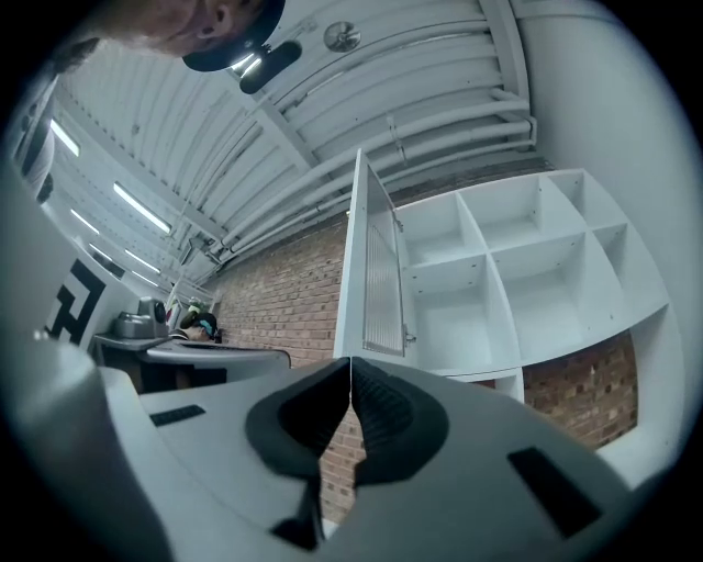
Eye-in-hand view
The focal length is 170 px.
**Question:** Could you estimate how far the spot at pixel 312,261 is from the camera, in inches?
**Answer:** That's 50.1 in.

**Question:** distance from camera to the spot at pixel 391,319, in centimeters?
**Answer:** Somewhere near 33.9 cm.

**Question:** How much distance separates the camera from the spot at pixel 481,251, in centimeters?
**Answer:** Looks like 39.5 cm.

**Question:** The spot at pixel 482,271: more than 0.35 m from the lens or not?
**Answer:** Yes

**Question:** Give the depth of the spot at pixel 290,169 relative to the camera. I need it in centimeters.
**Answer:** The depth is 138.5 cm.

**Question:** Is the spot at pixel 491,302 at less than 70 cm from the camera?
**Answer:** Yes

